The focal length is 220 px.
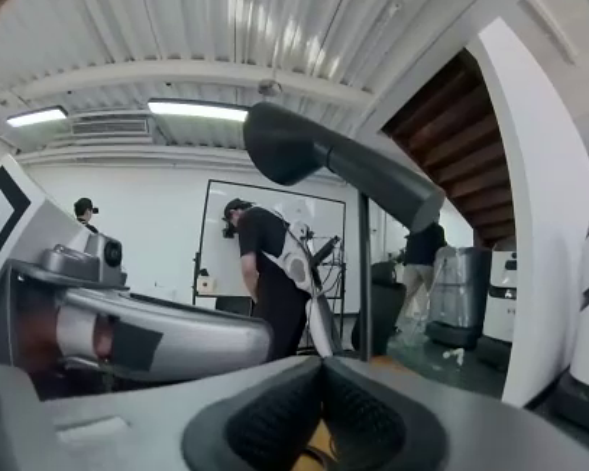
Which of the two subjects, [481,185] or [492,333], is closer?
[492,333]

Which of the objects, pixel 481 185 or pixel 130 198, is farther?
pixel 130 198

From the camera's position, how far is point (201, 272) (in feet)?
5.10

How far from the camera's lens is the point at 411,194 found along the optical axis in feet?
0.54

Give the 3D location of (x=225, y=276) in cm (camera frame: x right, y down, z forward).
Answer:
(-51.8, 30.0, 159.3)

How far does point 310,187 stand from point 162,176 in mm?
2321

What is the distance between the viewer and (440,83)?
4.953ft

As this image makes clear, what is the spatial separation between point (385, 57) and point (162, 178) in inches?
129.62

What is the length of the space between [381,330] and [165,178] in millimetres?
3499

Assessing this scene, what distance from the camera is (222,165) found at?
10.809ft

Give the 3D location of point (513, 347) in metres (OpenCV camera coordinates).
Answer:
(1.024, 0.530, 0.658)

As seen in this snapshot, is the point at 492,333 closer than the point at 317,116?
Yes

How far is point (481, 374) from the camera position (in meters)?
1.15

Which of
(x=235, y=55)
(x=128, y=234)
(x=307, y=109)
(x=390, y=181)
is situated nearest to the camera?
(x=390, y=181)

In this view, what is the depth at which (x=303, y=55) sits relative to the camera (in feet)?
5.61

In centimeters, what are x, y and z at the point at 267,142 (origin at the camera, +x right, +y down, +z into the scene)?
(-3.8, -12.5, 28.4)

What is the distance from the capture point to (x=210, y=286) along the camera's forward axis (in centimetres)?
152.4

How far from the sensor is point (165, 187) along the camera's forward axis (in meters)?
3.14

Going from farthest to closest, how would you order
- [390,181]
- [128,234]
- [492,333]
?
[128,234], [492,333], [390,181]

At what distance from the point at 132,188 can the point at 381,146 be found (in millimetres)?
3655

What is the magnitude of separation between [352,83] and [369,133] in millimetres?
628

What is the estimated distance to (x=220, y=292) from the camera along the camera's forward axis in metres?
1.56

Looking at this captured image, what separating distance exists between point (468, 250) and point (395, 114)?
1.73 metres
